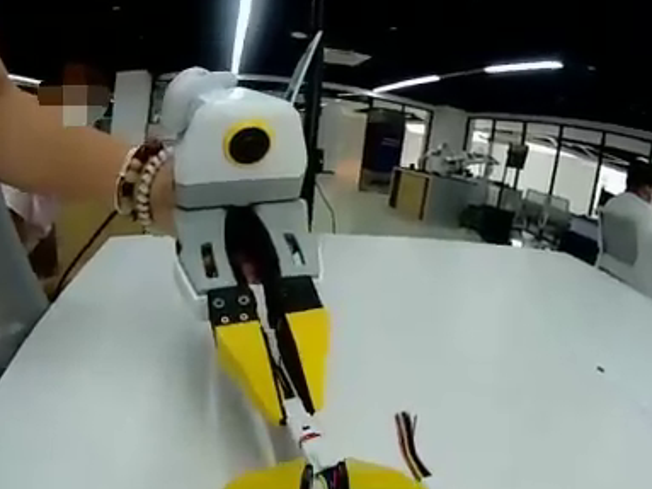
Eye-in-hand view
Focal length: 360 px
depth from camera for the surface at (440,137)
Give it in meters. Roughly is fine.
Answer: about 5.92m
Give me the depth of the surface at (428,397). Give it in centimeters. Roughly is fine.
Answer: about 25cm
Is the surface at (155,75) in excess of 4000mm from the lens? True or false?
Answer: true
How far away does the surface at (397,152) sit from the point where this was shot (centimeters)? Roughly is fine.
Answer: about 582cm
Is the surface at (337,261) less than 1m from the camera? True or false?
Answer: true
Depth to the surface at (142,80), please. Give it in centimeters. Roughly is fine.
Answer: about 510cm
